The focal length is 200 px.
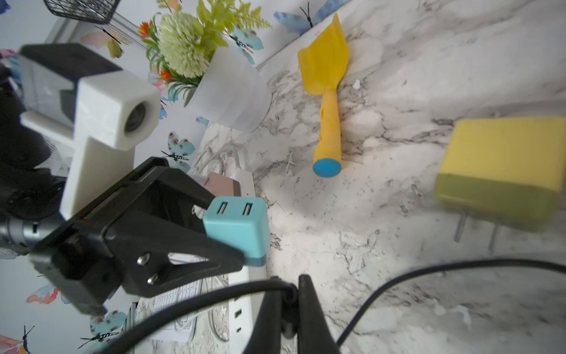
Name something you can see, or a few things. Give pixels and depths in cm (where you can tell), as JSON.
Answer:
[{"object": "teal charger", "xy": [237, 227], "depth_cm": 11.4}, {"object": "black cable", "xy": [214, 297]}]

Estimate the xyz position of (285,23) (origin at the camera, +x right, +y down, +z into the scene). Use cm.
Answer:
(0.2, -29.1, 40.5)

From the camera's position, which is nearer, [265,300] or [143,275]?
[265,300]

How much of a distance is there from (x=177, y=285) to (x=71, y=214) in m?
0.07

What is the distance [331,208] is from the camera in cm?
18.6

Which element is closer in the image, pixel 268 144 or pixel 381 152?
pixel 381 152

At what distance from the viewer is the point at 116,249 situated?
0.338ft

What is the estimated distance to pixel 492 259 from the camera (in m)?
0.10

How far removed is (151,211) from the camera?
5.50 inches

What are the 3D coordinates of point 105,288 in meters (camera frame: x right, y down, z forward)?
(-0.104, 0.061, 0.114)

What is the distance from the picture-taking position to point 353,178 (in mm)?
180

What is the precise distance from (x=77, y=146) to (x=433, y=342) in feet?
0.67

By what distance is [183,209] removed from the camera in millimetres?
155

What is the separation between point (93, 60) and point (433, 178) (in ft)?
0.65

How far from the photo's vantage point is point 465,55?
14.4 centimetres

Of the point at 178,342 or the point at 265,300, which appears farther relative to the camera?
the point at 178,342

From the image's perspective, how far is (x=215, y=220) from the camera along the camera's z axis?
11.7cm

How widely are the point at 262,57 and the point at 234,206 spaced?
484mm
